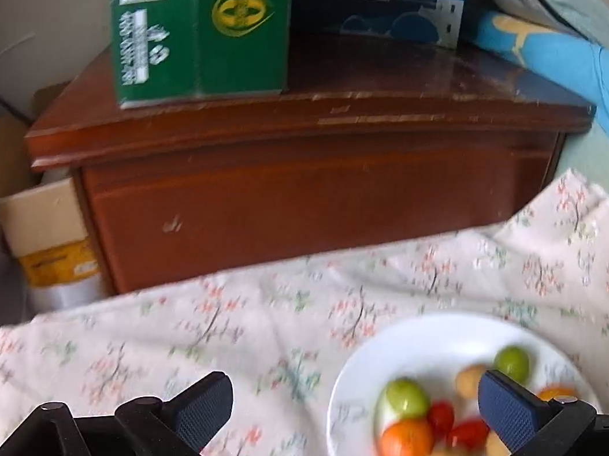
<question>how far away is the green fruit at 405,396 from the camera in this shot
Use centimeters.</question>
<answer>26.8</answer>
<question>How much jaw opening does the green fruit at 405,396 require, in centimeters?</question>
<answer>2.3</answer>
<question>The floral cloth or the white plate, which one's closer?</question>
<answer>white plate</answer>
